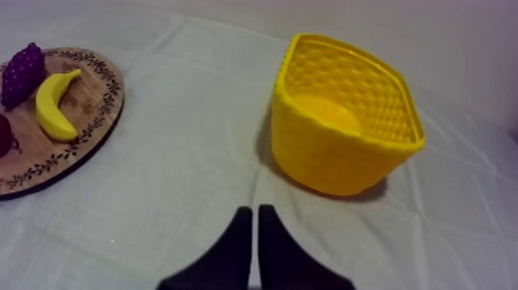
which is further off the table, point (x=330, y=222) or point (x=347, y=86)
Point (x=347, y=86) is higher.

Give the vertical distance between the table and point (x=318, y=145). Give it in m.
It's 0.08 meters up.

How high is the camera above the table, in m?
The camera is at 0.27 meters.

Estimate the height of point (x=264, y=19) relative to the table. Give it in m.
It's 0.03 meters up.

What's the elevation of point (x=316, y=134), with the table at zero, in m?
It's 0.09 meters up.

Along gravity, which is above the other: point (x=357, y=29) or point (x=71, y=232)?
Point (x=357, y=29) is higher.

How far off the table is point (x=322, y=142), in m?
It's 0.09 meters up.

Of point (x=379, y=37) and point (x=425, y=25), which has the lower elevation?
It's point (x=379, y=37).

